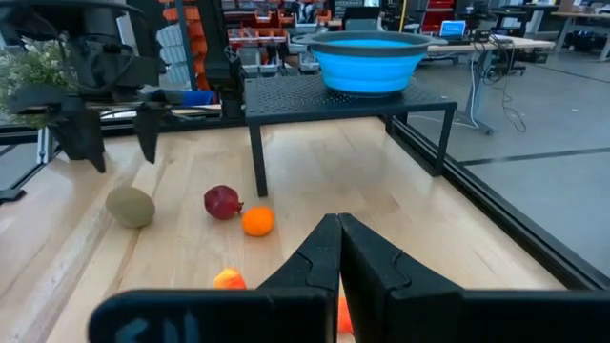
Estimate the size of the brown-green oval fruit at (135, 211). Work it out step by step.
True size ≈ 6.5 cm
Opposite edges: (114, 190), (148, 223)
Size in the image = √((148 − 114)² + (223 − 190)²) = 47 px
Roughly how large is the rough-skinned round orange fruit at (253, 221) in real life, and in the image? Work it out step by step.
True size ≈ 4.1 cm
Opposite edges: (242, 221), (274, 221)
Size in the image = 274 − 242 = 32 px
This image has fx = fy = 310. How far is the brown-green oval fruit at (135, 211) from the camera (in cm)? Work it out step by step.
Distance = focal length × true size / size in the image = 310 × 6.5 / 47 = 42.9 cm
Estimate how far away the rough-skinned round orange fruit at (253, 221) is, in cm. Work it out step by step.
Distance = focal length × true size / size in the image = 310 × 4.1 / 32 = 39.7 cm
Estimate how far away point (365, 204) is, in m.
0.473
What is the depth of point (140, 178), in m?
0.540
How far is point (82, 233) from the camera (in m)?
0.416
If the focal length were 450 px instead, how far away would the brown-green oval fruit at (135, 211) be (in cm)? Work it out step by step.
Distance = focal length × true size / size in the image = 450 × 6.5 / 47 = 62.2 cm
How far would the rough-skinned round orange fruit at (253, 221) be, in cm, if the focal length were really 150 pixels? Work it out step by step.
Distance = focal length × true size / size in the image = 150 × 4.1 / 32 = 19.2 cm
